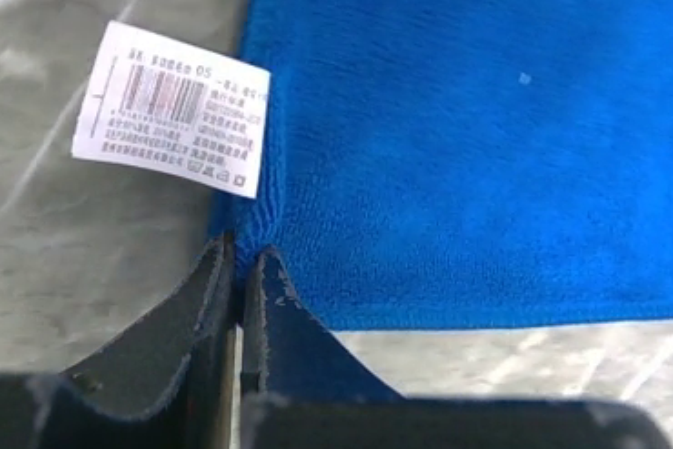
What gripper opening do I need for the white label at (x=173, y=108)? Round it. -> 4 cm
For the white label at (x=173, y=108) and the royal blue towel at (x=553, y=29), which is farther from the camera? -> The royal blue towel
